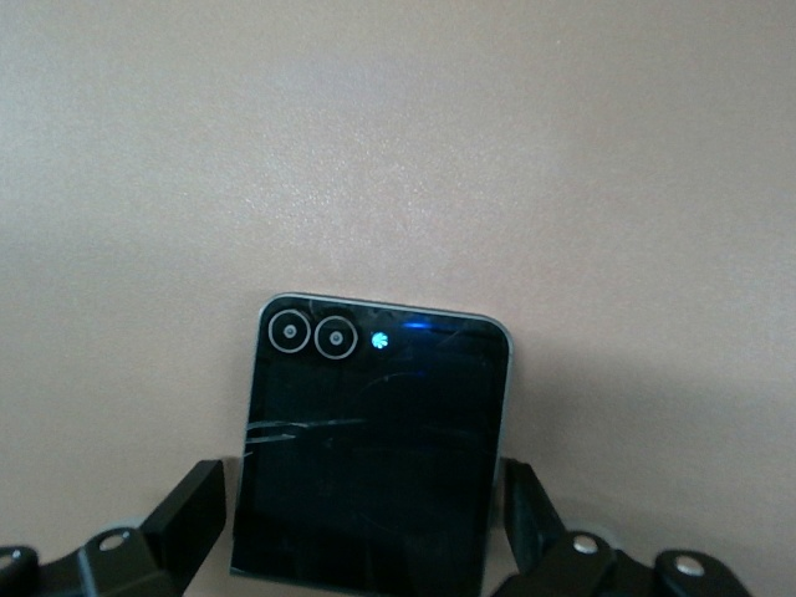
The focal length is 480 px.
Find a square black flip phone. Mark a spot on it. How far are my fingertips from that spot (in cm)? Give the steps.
Where the fingertips would meet: pixel (369, 475), depth ≈ 16.4 cm
Square black flip phone: pixel (377, 407), depth ≈ 13.9 cm
Forward = object depth - fingertip depth = 13.9 - 16.4 = -2.5 cm
Right of the fingertips ≈ 0.4 cm
Down from the fingertips ≈ -2.9 cm
Distance = sqrt(forward^2 + right^2 + down^2) = sqrt((-2.5)^2 + 0.4^2 + (-2.9)^2) = 3.8 cm
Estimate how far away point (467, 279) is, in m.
0.147
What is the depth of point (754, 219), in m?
0.140
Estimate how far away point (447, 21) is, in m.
0.148
